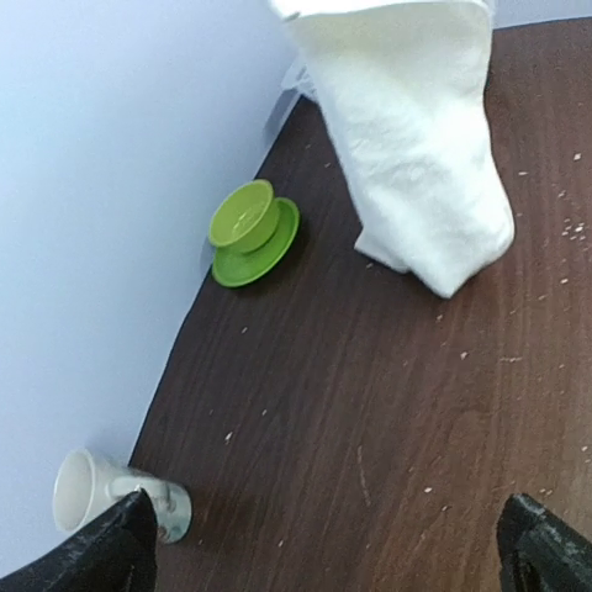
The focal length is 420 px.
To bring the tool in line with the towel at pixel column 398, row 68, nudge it right.
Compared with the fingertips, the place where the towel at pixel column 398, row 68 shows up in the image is higher.
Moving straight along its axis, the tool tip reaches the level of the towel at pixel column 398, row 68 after 237 mm.
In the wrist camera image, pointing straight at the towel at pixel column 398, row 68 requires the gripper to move up.
